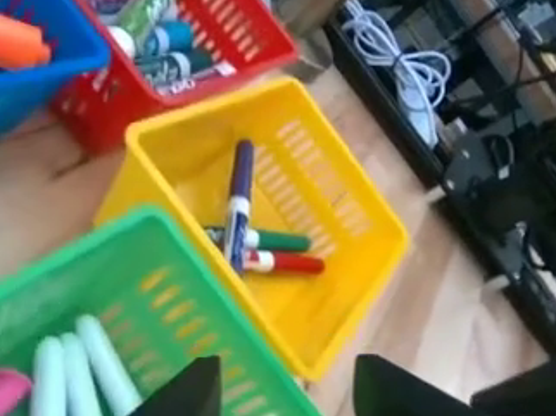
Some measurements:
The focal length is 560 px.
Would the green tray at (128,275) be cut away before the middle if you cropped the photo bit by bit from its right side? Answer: no
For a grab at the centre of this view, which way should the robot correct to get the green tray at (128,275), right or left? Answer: left
